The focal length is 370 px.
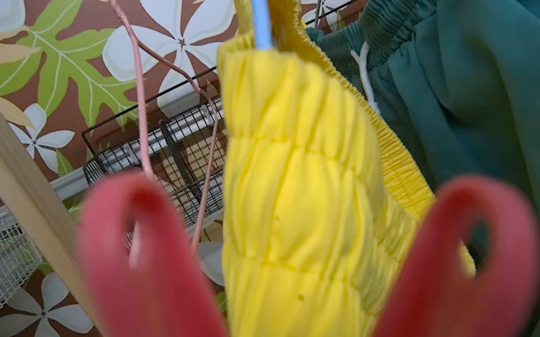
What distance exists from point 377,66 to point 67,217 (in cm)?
27.9

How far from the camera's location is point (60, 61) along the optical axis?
0.572 metres

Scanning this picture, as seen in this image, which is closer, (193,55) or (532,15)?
(532,15)

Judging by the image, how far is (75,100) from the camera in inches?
22.94

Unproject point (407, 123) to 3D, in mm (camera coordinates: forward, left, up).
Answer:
(266, -101, 30)

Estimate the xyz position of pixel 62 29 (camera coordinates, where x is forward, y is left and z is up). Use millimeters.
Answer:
(567, 294, 185)

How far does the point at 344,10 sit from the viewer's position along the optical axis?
65.7 cm

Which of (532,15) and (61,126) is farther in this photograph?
(61,126)

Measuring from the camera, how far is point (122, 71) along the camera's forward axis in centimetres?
59.2

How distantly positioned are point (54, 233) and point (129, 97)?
34.0 centimetres

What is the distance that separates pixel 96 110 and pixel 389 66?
0.476 meters

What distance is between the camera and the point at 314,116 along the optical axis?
86 mm

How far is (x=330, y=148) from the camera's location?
8.6cm

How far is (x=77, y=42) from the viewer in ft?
1.881

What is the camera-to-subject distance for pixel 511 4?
0.563 feet

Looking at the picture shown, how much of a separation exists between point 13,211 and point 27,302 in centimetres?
41.5

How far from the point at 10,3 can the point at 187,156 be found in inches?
11.91

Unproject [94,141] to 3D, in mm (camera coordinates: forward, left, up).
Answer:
(594, 266, 37)

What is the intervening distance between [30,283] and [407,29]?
0.645 metres

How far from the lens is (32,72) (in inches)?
22.31
